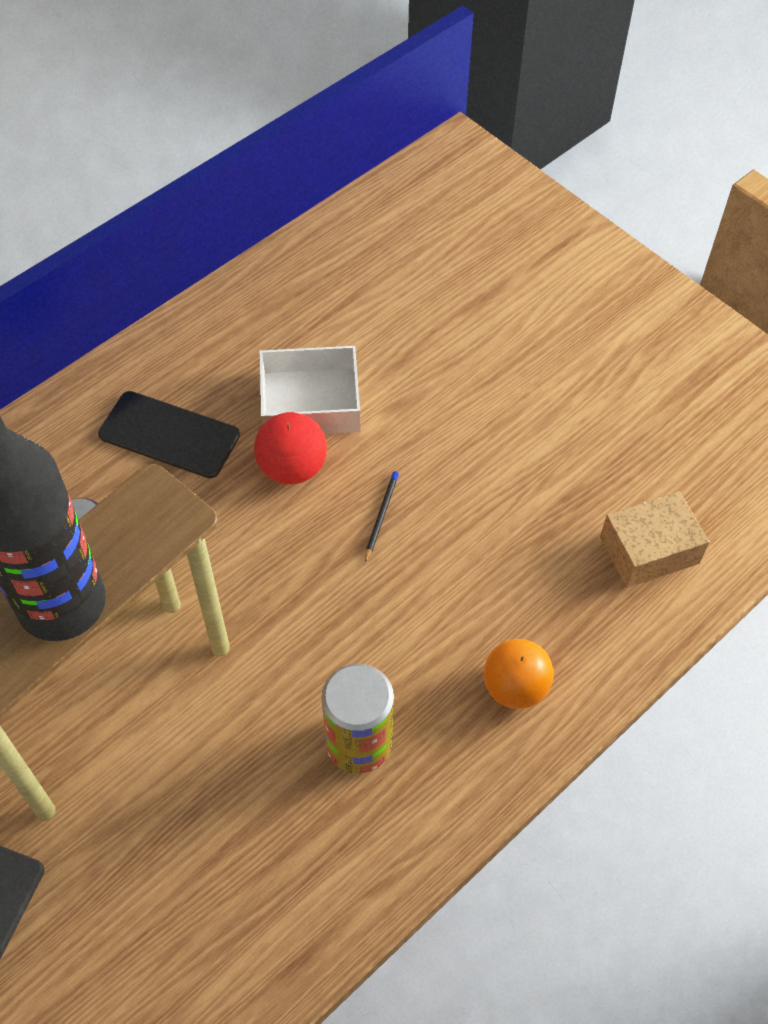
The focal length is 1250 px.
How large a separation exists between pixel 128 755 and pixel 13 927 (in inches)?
7.45

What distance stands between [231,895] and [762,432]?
2.577 ft

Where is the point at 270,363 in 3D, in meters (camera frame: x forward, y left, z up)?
(1.472, 0.133, 0.174)

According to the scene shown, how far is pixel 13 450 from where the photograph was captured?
0.864 metres

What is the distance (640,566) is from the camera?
1306 millimetres

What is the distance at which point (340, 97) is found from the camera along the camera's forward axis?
5.006 feet

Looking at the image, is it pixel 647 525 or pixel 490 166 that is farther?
pixel 490 166

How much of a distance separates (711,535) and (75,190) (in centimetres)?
186.4

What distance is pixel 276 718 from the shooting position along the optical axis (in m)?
1.263

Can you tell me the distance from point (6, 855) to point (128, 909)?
0.127 m

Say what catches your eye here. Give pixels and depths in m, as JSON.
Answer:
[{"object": "box", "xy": [653, 539], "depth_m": 1.319}, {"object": "can", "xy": [358, 717], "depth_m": 1.134}]

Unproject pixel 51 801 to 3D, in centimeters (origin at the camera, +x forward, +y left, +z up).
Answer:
(120.1, 31.8, -27.7)

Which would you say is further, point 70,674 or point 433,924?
point 433,924

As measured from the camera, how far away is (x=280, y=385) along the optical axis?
147.8cm

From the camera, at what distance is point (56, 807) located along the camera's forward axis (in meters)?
1.214

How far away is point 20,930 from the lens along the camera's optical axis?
3.784 feet

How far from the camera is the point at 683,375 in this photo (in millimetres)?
1492
